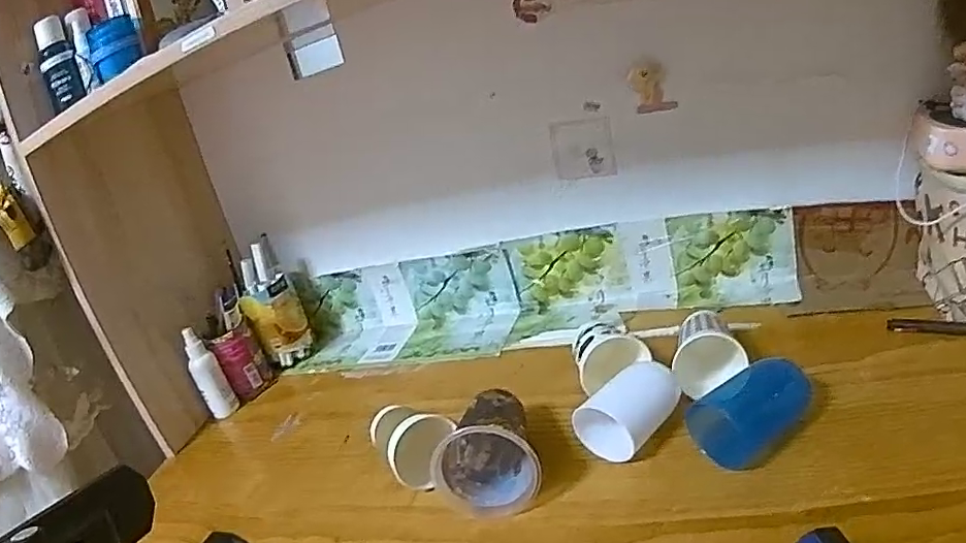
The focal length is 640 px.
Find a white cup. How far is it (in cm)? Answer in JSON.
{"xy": [634, 403], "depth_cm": 54.0}
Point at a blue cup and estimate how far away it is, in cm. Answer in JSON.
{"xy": [743, 416], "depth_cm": 48.0}
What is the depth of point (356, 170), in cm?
79.7
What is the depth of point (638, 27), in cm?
62.4
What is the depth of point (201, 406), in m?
0.809
